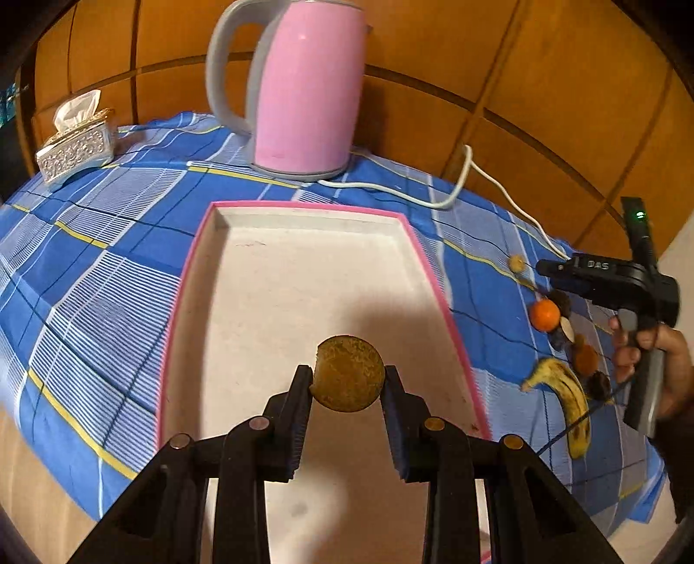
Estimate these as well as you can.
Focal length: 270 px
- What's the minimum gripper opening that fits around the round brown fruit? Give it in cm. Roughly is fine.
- 3 cm
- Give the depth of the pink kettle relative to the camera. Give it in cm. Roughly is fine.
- 21 cm
